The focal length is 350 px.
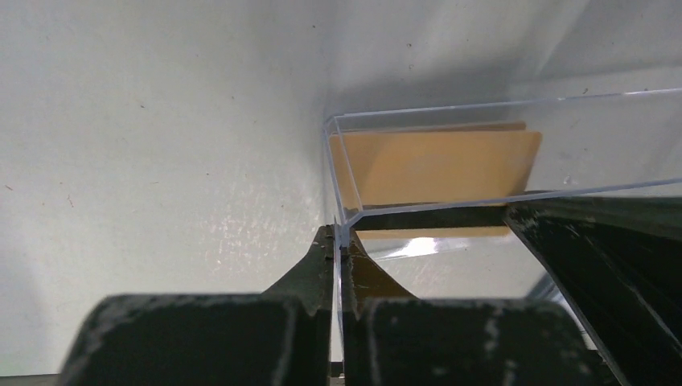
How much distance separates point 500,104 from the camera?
15.2 cm

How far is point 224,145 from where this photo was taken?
0.139m

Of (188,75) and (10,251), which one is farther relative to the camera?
(10,251)

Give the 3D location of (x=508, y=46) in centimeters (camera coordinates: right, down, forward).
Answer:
(6.6, -5.9, 13.6)

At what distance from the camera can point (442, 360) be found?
0.031 metres

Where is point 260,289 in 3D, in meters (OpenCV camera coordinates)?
(-0.048, 0.055, 0.199)

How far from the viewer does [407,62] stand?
5.22 inches

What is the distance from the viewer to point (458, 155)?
155mm

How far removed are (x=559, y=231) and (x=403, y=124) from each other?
0.075 meters

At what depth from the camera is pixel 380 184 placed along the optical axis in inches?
5.98

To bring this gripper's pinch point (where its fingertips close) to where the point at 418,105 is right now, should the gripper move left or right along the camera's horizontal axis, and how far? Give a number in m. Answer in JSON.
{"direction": "right", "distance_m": 0.033}

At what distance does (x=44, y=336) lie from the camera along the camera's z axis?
0.187 metres

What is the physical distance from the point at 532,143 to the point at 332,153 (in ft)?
0.316

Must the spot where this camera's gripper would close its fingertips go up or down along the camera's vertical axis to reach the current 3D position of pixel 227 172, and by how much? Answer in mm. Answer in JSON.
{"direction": "up", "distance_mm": 28}

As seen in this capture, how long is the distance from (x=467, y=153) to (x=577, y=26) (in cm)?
6.4

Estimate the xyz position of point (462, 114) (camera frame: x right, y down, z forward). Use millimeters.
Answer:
(52, -35, 152)

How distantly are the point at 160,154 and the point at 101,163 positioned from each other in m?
0.022

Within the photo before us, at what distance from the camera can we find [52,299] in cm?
17.2

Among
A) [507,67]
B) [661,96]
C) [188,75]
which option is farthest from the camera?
[661,96]

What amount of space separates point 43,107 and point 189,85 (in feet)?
0.161

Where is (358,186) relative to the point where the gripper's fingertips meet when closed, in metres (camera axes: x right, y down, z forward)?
(0.008, -0.022, 0.001)

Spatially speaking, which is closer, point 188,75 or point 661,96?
point 188,75

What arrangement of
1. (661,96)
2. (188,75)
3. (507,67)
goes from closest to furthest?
(188,75) → (507,67) → (661,96)

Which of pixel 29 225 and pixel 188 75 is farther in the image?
pixel 29 225

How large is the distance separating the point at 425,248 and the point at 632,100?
12.6 centimetres

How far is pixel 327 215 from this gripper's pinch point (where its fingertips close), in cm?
2.6

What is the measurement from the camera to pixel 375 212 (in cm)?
15.6
